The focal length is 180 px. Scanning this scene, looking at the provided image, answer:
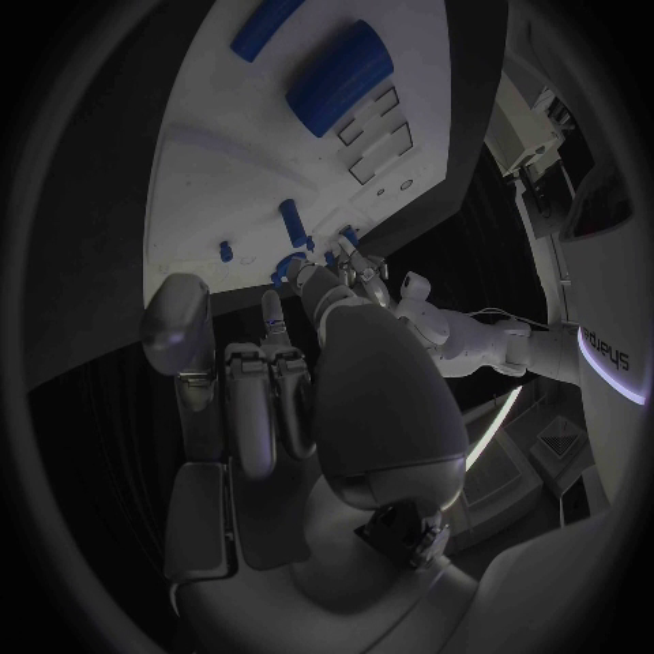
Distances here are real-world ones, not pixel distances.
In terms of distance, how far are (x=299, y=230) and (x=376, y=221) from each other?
9.43 inches

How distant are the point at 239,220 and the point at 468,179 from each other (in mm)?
502

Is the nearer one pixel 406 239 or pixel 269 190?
pixel 269 190

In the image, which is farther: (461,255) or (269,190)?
(461,255)

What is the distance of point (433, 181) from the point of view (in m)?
0.268

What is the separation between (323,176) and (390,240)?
41.8 centimetres

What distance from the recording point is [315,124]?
8.3 cm

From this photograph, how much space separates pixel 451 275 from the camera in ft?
3.771

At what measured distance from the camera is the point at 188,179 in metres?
0.088

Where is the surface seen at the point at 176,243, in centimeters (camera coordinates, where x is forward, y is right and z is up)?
(12.6, -13.1, 6.0)

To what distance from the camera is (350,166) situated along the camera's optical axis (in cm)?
15.0

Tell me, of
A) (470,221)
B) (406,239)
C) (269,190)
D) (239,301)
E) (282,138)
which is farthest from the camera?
(470,221)

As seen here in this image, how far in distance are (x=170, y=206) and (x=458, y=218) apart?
5.288ft

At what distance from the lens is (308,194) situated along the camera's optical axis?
0.170 m

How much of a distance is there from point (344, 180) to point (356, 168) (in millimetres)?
43

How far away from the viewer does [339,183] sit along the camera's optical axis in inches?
7.58

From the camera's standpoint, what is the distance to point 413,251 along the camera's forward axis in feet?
3.888

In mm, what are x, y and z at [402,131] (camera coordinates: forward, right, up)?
(121, 73, 142)

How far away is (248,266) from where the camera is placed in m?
0.266

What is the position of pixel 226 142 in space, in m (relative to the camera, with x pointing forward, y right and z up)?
(0.091, -0.066, 0.101)

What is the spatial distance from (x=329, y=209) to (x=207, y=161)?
175mm

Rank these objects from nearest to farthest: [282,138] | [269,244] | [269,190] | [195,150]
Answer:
[195,150] → [282,138] → [269,190] → [269,244]

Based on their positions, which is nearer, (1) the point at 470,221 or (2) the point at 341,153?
(2) the point at 341,153
